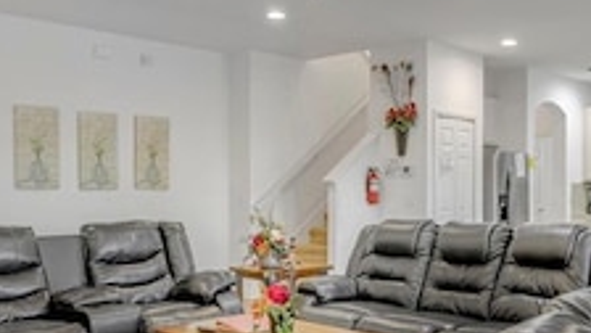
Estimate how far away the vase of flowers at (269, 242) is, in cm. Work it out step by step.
Edges: (262, 213), (262, 270)
Physical span ≈ 31.7 cm
Span in pixels = 270 − 213 = 57 px
Focal length ≈ 710 px
Distance = focal length × physical span ÷ span in pixels = 710 × 31.7 ÷ 57 = 394.9 cm
